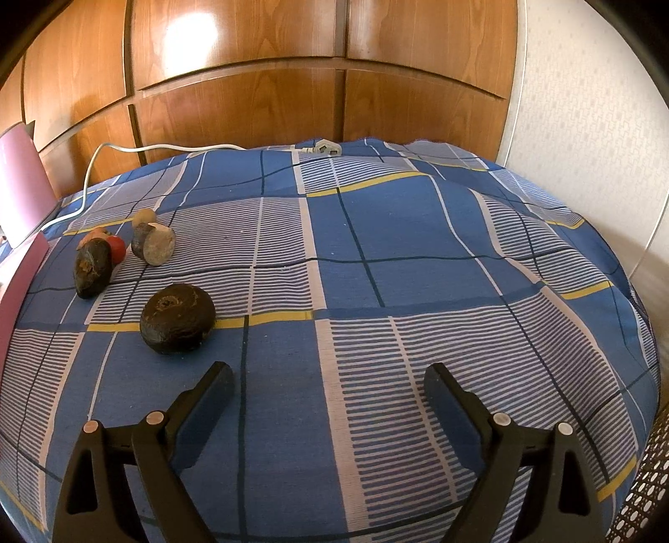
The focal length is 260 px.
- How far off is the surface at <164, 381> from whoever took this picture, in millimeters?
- 103 mm
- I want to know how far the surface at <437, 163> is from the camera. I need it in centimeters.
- 35.4 cm
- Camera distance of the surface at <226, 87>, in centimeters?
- 30.5 cm
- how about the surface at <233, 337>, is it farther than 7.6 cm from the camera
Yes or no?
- yes
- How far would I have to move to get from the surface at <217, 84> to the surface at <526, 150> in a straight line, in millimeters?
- 615 mm
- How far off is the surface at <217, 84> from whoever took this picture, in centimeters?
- 29.5 cm
